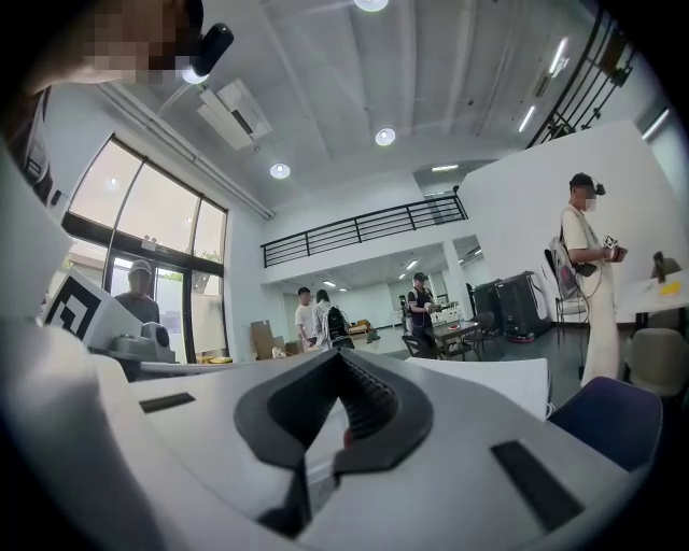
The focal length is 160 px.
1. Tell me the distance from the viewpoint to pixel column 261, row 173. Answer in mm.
Somewhere near 4258 mm.
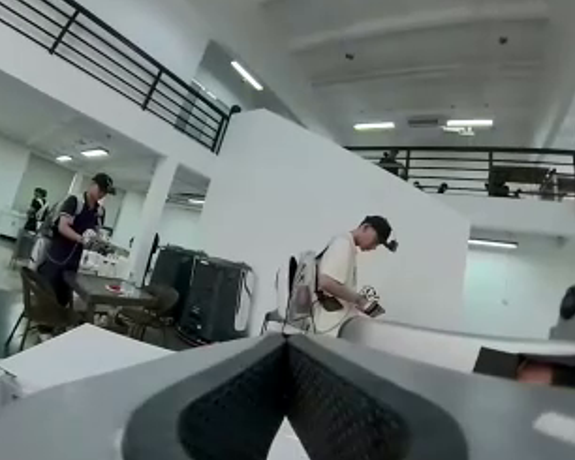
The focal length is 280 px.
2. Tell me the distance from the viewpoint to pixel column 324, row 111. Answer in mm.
Somewhere near 6715 mm.
